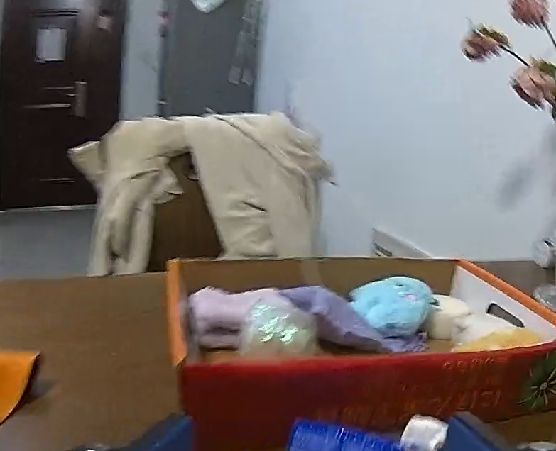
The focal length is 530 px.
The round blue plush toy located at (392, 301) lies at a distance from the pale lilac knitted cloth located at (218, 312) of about 171 mm.
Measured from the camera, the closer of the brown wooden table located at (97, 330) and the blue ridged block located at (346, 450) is the blue ridged block.
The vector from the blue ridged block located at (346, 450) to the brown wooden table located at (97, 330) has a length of 325 mm.
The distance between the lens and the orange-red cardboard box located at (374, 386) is 340 mm.
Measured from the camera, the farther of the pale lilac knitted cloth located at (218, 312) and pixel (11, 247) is pixel (11, 247).
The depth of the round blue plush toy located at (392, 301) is 512 mm.
